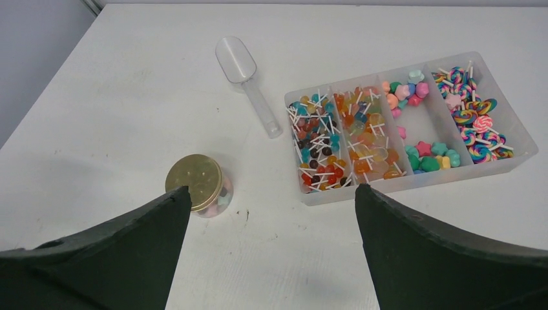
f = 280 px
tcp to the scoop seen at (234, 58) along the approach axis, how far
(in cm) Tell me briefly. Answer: Estimated 38.7 cm.
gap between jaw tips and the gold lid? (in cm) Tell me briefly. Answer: 27.3 cm away.
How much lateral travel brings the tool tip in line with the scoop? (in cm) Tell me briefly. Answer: Approximately 7.2 cm to the left.
